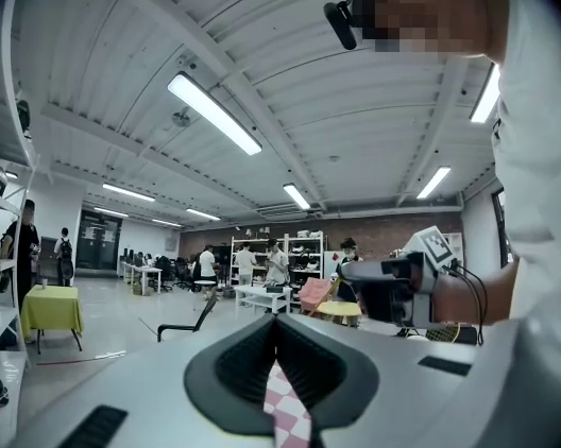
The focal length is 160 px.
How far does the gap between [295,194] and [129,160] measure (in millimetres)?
3342

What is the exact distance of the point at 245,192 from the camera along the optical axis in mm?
4028

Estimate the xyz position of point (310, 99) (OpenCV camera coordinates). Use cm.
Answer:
(34.5, -136.5, 152.3)

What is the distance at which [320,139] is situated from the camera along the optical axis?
2.154 m

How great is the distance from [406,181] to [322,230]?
2.457 meters

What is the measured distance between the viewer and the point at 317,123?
187.7 cm

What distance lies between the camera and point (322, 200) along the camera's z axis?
12.605 feet

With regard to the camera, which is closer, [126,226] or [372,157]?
[372,157]

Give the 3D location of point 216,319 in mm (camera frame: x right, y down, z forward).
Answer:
(-1285, 1920, 2762)

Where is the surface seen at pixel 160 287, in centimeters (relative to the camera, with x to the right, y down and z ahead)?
(-400.8, 208.8, 431.7)

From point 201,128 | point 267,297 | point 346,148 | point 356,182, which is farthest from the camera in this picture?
point 356,182

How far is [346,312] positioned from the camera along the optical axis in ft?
4.981

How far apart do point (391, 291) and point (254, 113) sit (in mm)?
1842

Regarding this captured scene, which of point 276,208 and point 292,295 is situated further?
point 276,208

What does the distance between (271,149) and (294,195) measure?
1.083 meters

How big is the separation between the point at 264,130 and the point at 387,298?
1.985 meters

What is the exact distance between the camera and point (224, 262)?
15.794 feet

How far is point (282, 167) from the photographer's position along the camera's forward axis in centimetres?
291.1

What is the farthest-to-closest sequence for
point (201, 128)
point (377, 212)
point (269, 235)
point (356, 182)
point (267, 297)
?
point (269, 235) > point (377, 212) > point (356, 182) > point (267, 297) > point (201, 128)

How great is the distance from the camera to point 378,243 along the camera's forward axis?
12.929 feet

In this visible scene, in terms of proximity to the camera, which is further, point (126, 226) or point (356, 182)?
point (126, 226)

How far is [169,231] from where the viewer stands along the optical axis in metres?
5.105

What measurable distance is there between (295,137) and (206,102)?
4.271ft
